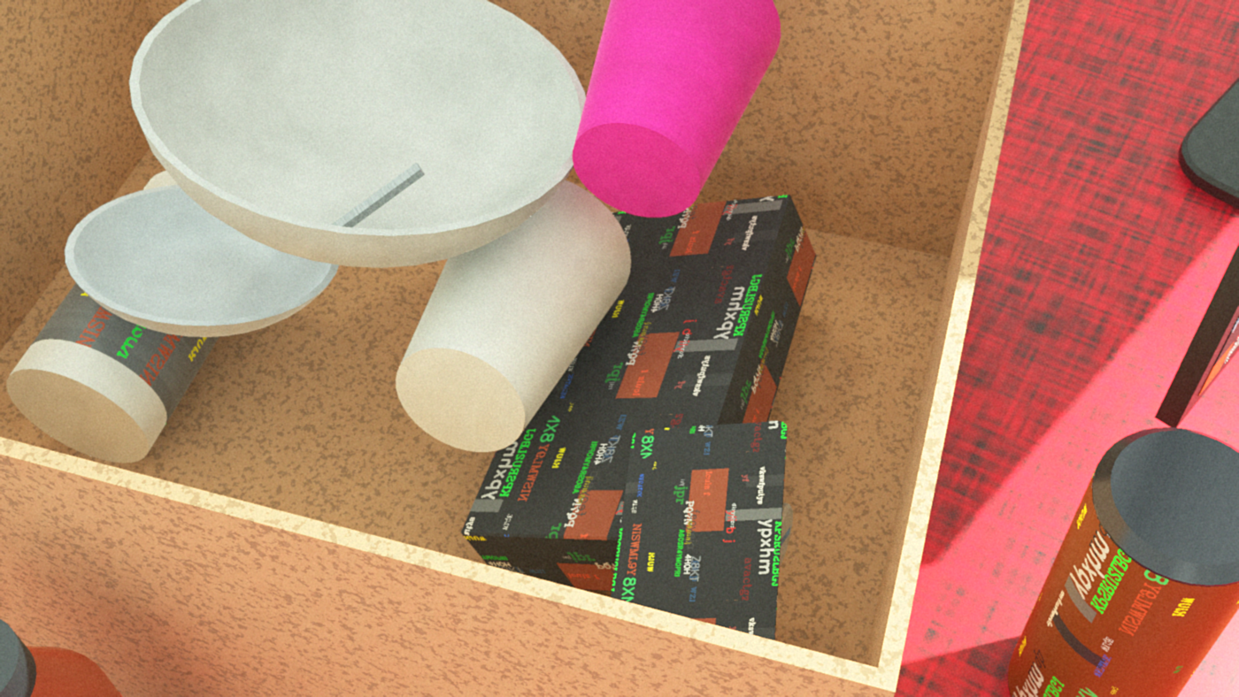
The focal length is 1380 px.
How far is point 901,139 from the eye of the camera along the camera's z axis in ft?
1.902

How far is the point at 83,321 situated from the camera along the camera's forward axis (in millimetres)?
536

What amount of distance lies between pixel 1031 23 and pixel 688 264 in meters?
0.293

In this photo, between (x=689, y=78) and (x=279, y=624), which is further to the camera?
(x=689, y=78)

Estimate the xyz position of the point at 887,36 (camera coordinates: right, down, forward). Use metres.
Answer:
(0.105, -0.123, 0.542)

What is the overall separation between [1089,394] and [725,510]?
21.4 centimetres

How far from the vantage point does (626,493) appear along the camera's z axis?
461mm

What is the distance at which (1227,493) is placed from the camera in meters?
0.392

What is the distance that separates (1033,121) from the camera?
68.3 cm

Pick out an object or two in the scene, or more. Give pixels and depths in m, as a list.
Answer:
- card (704, 524): 0.445 m
- cup (669, 97): 0.457 m

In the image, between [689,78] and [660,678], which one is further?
[689,78]

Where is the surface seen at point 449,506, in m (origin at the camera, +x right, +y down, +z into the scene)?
(-0.068, 0.063, 0.550)

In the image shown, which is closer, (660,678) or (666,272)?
(660,678)

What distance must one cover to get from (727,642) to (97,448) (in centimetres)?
33.4

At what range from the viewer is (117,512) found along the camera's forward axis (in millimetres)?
375

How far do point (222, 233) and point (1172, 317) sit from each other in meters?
0.409

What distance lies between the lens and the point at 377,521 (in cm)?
54.6

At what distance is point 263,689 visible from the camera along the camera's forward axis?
452mm
